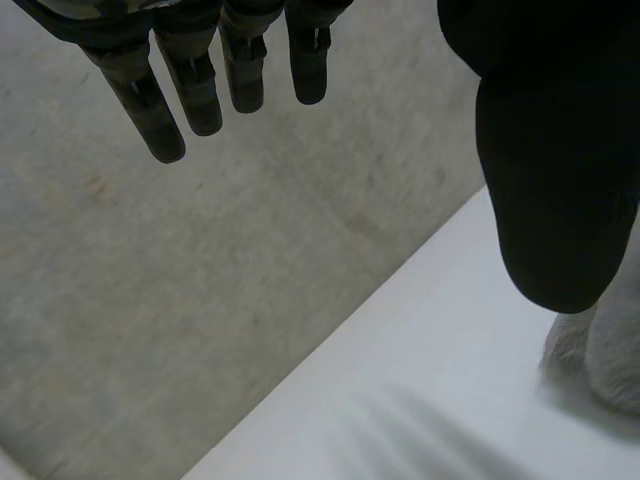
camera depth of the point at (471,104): 0.745m
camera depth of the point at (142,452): 0.577m
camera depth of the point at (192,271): 0.604m
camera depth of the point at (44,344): 0.550m
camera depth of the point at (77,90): 0.572m
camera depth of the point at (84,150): 0.572m
